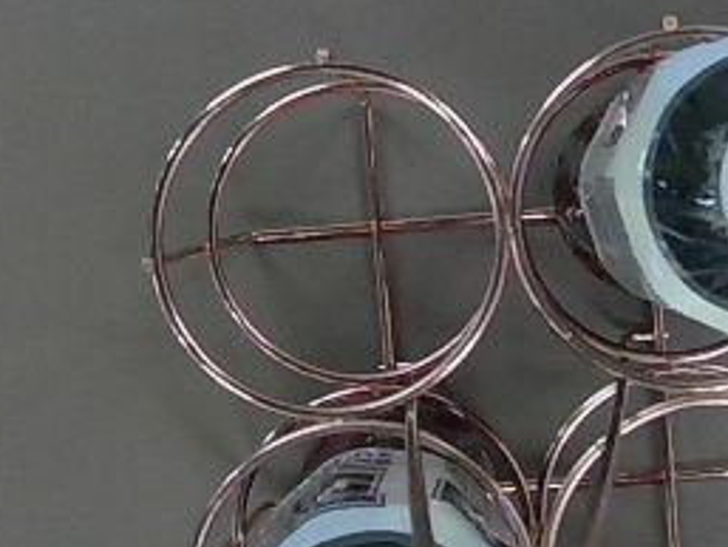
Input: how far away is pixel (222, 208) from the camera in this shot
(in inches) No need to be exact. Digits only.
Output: 17
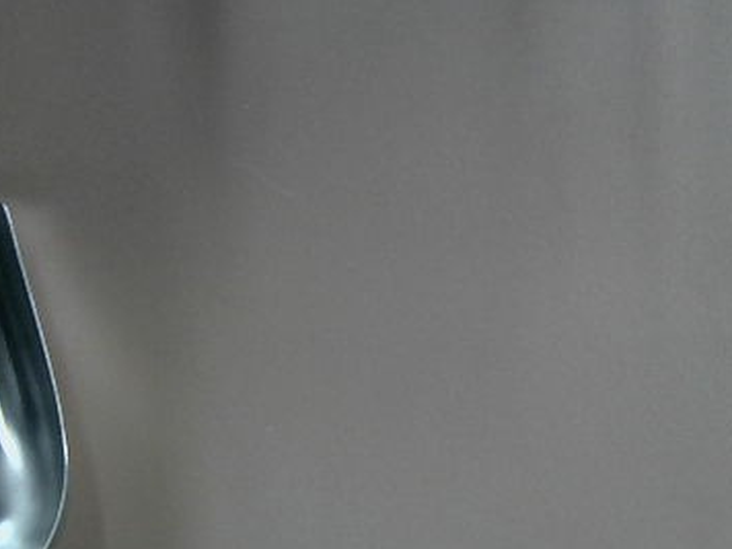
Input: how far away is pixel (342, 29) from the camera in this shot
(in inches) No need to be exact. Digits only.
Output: 13
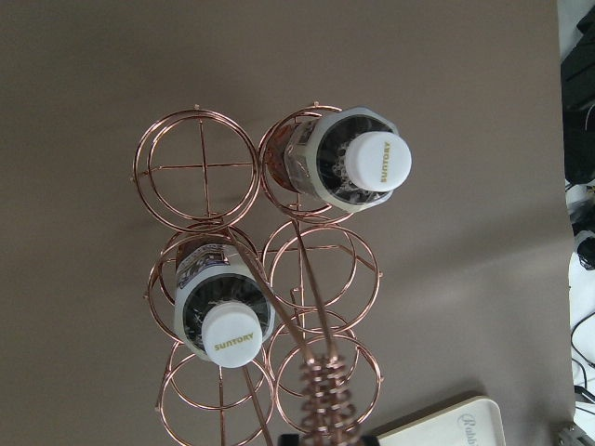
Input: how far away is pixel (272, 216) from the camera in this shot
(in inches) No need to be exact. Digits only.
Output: 21
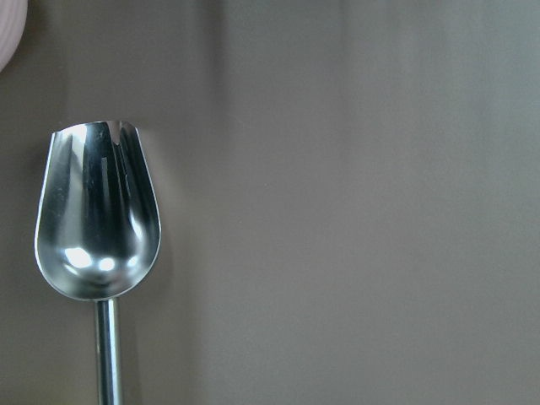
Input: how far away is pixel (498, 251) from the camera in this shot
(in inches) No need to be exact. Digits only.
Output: 14
